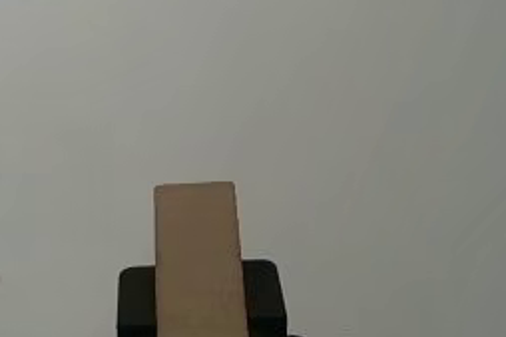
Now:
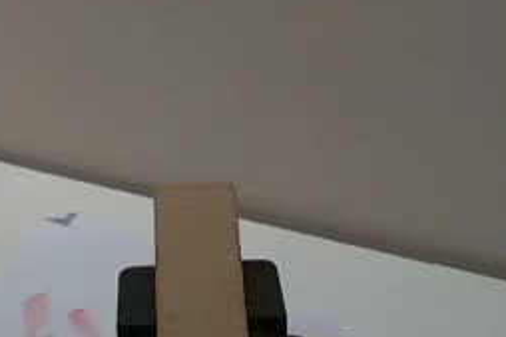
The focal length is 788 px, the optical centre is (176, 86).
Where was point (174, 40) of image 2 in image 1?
out of view
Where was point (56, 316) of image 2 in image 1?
out of view
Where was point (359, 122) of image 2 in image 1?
out of view
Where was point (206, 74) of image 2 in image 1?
out of view
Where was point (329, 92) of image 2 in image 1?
out of view
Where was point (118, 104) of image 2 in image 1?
out of view
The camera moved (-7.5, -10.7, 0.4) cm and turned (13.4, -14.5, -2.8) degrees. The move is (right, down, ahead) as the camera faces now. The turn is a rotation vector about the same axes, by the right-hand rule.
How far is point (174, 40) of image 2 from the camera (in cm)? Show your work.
Match in image 1: out of view, so can't triangulate
Depth by eye ~ 41.2 cm
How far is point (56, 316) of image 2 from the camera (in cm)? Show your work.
Match in image 1: out of view, so can't triangulate
Depth by eye ~ 40.6 cm
